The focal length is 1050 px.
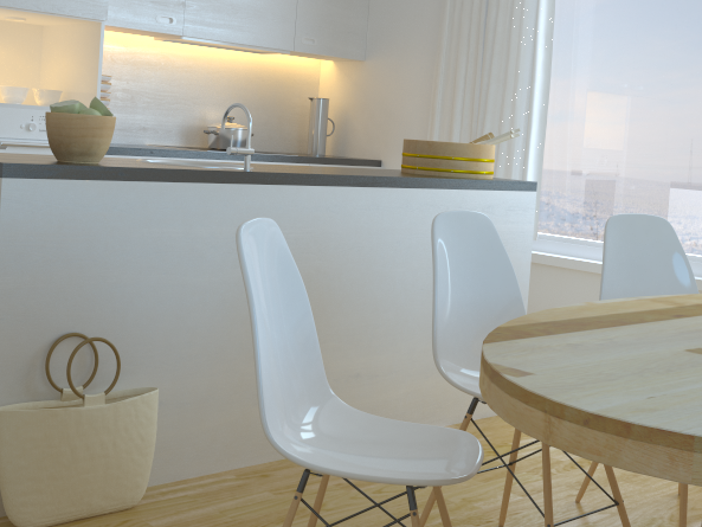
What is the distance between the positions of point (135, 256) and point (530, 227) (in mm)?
1944

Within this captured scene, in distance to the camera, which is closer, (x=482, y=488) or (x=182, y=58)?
(x=482, y=488)

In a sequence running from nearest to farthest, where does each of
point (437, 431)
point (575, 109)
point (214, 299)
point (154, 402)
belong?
point (437, 431) < point (154, 402) < point (214, 299) < point (575, 109)

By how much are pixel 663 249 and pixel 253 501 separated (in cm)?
153

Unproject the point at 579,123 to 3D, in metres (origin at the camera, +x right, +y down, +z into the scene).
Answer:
(1.18, -0.73, 5.51)

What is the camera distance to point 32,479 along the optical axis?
8.89ft

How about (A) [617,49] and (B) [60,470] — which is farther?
(A) [617,49]

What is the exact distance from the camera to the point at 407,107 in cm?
619

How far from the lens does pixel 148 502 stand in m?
3.03

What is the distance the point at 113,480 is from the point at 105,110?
41.1 inches

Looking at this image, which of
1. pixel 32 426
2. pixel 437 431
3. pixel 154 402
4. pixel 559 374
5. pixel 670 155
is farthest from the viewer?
pixel 670 155

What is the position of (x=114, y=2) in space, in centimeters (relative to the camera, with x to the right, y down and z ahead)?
(-118, -130, 507)

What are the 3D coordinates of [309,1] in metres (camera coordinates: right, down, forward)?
(-0.24, -1.53, 6.02)

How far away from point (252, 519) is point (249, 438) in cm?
46

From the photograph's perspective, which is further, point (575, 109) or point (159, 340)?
point (575, 109)

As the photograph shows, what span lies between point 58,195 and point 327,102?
3.79 metres

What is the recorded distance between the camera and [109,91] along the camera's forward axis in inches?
220

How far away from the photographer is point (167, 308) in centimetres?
311

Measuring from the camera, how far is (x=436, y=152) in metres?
4.20

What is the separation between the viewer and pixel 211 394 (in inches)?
129

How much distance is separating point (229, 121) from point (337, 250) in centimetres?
260

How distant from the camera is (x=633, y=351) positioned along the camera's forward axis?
2.01m

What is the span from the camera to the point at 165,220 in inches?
120
